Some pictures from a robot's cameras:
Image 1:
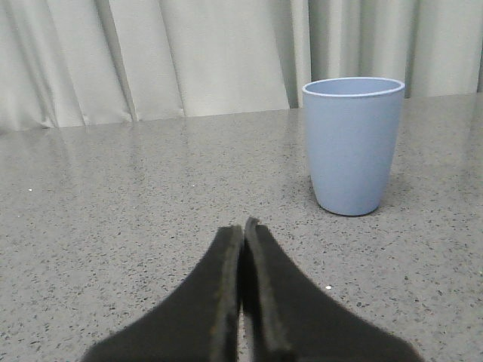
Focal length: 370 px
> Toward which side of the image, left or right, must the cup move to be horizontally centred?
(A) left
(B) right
(A) left
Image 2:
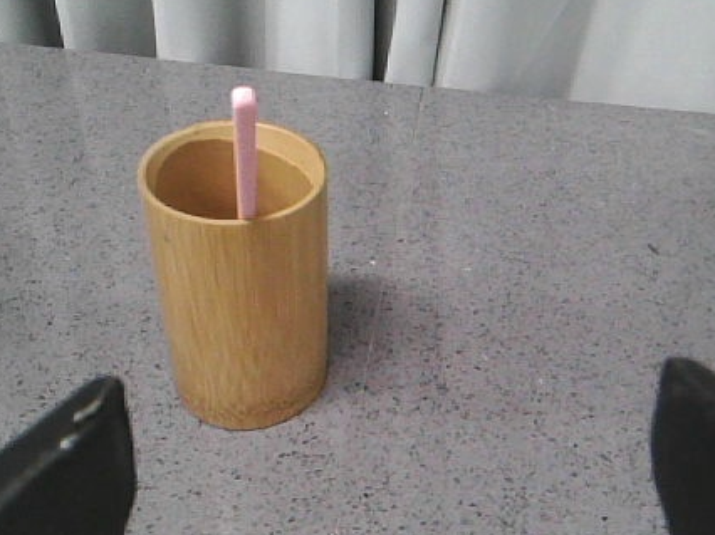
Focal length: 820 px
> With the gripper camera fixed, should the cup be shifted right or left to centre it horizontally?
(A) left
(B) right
(B) right
